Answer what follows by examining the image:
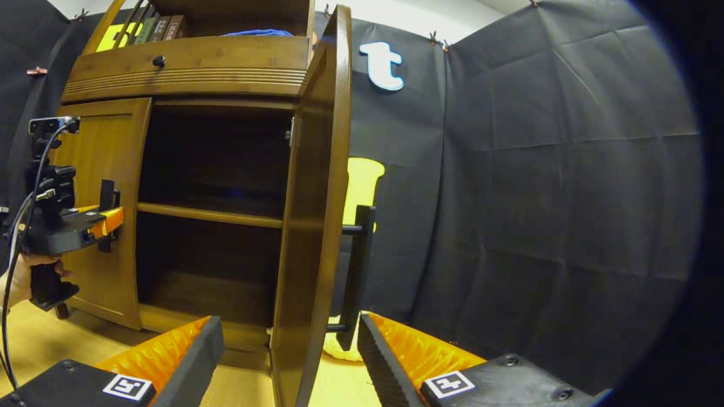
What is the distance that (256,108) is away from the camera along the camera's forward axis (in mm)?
442

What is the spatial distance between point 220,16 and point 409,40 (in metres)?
0.87

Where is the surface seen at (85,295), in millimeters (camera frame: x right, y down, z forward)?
(-553, 240, 340)

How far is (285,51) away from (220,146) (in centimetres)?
42.6

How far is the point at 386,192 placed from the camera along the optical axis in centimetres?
111.1

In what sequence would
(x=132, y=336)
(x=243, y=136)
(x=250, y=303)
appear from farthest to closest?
(x=243, y=136) → (x=250, y=303) → (x=132, y=336)

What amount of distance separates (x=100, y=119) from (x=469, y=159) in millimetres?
1173

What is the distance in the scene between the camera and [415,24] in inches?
47.58

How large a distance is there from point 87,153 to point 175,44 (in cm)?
30.9

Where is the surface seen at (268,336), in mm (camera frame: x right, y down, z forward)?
(-177, 324, 509)

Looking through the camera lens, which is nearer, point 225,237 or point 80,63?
point 80,63

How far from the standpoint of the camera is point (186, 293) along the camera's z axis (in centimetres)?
62.5

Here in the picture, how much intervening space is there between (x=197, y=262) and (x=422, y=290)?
0.92 metres

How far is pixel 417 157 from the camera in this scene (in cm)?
114.1

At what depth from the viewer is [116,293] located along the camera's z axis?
14.20 inches

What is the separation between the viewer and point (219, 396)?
14.14 inches

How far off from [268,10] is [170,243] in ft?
3.16

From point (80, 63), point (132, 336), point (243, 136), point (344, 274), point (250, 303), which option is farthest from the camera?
point (344, 274)

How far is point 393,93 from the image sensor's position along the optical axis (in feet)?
3.62

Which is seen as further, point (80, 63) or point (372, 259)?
point (372, 259)

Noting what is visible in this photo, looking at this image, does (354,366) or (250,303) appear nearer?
(354,366)

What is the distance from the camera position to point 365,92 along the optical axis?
1063 millimetres

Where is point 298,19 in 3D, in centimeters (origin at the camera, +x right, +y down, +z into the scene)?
(-17.7, -74.9, 78.9)
